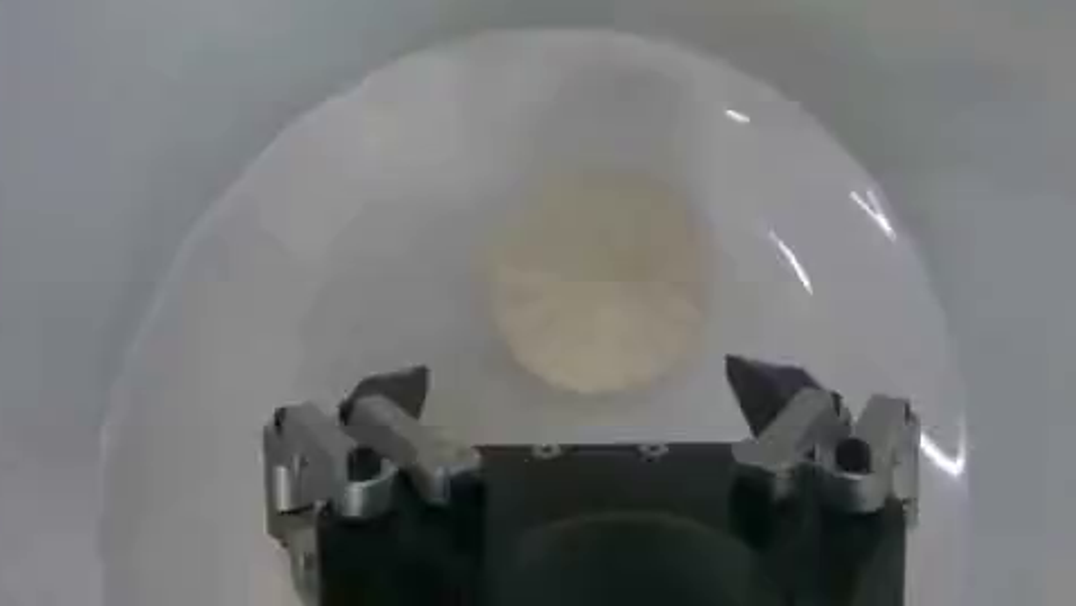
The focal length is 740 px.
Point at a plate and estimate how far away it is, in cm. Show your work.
Position in the image: (320, 291)
Edges: (147, 317), (942, 317)
Size in pixels = 942 - 147 = 795 px
True size ≈ 28.8 cm
Distance = focal length × true size / size in pixels = 740 × 28.8 / 795 = 26.8 cm
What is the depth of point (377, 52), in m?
0.268
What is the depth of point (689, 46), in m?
0.298
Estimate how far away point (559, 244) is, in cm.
27.1
